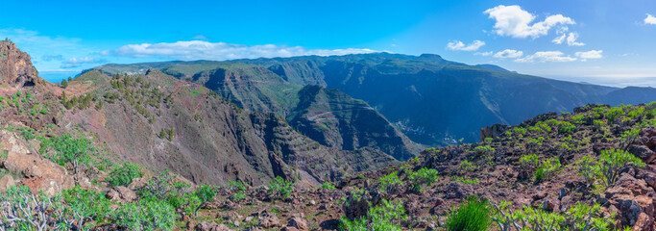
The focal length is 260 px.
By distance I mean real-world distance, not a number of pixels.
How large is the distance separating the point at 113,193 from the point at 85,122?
1989 inches

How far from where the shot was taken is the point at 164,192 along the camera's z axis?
18188mm

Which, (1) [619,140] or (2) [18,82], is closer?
(1) [619,140]

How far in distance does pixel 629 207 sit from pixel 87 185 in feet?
98.8

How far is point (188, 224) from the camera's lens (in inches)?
588

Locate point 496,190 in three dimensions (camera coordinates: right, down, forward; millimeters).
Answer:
(10850, 4805, 16781)

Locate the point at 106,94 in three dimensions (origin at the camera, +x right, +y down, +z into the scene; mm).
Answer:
(-58195, -5416, 68188)

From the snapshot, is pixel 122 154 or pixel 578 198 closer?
pixel 578 198

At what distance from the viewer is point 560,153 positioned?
22.5 m

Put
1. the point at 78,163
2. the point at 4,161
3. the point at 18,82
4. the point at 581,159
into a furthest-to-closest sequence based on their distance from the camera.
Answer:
the point at 18,82 > the point at 78,163 > the point at 581,159 > the point at 4,161

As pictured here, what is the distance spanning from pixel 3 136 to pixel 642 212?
33133 millimetres

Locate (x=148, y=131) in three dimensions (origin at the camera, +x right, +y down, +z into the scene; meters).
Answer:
(-49.96, 4.41, 72.31)

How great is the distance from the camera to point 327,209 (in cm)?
1892

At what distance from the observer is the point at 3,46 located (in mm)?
49750

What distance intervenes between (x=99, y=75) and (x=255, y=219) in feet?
304

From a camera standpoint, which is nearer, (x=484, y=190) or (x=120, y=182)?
(x=484, y=190)

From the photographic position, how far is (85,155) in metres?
27.4

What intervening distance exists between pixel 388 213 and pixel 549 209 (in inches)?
282

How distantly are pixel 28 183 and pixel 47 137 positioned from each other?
33.0m

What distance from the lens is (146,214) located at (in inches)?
458

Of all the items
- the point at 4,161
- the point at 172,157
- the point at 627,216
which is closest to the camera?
the point at 627,216

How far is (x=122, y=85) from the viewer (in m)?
79.6

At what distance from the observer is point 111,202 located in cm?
1608
